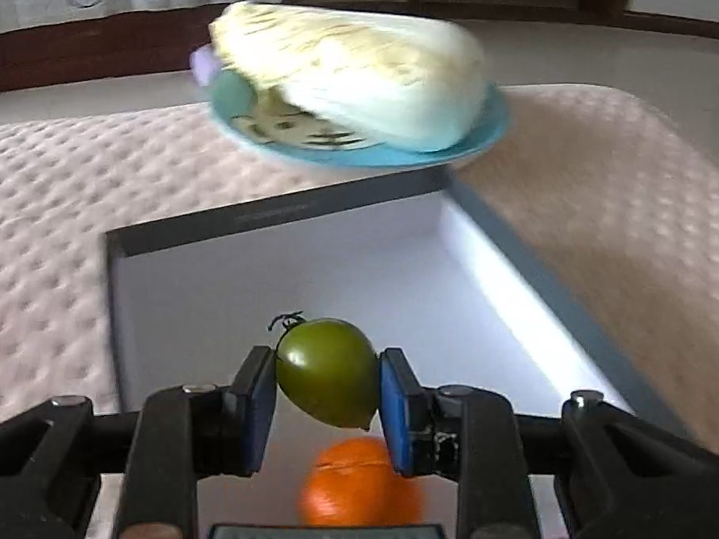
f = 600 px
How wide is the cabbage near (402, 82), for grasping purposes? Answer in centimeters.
7.3 centimeters
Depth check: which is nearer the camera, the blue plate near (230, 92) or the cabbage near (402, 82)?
the cabbage
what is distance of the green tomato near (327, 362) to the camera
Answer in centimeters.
14.0 centimeters
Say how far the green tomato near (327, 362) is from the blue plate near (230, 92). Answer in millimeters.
304 millimeters
